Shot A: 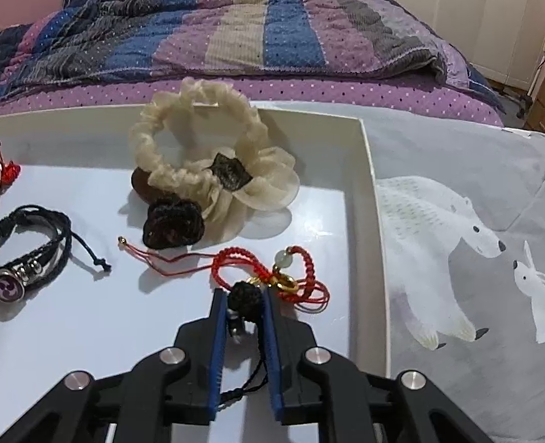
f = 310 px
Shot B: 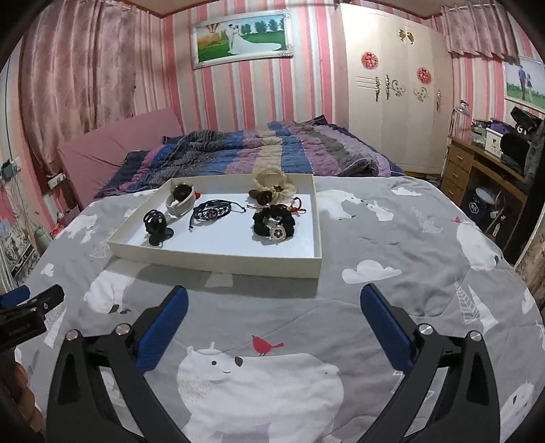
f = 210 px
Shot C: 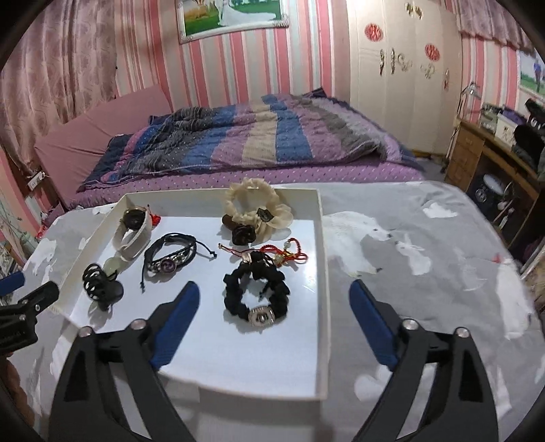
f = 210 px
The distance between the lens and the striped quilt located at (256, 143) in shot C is 40.4 inches.
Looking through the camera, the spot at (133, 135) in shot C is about 49.6 inches away.
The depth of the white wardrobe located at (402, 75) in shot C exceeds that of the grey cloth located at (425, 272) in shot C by 50.8 inches.
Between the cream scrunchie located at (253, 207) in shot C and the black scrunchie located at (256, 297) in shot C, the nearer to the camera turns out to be the black scrunchie.
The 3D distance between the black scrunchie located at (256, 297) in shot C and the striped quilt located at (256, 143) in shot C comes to 37.8 inches.
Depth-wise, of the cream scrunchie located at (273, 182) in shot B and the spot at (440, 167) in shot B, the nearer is the cream scrunchie located at (273, 182) in shot B.
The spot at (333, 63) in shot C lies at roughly 77.2 inches from the camera.
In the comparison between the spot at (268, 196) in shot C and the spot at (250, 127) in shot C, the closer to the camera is the spot at (268, 196) in shot C.
